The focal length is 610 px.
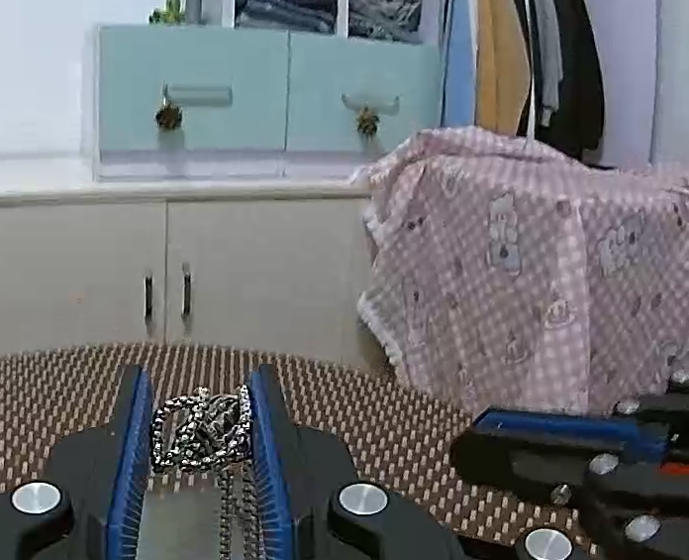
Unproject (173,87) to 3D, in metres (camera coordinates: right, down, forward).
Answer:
(-0.304, -0.351, 1.044)

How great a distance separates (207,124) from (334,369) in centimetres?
70.2

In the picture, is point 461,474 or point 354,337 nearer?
point 461,474

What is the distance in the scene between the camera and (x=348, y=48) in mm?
1181

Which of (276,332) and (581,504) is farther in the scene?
(276,332)

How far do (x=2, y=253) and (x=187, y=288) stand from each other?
1.102ft

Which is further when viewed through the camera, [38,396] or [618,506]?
[38,396]

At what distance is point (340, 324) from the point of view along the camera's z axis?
48.81 inches

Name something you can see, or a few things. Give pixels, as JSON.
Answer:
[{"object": "bunched silver chain", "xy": [197, 432]}]

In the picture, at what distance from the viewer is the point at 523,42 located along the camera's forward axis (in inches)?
50.12

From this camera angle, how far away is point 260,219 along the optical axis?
3.607ft

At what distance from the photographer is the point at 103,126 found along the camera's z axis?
1006 mm

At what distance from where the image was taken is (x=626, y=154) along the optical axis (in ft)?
4.673

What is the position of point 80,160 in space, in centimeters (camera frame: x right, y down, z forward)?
(-57.9, -26.6, 124.6)

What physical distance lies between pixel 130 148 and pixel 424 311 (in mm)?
636

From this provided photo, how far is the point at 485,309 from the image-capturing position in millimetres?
1023

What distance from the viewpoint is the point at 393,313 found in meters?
1.226

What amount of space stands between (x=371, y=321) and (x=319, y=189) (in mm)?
285
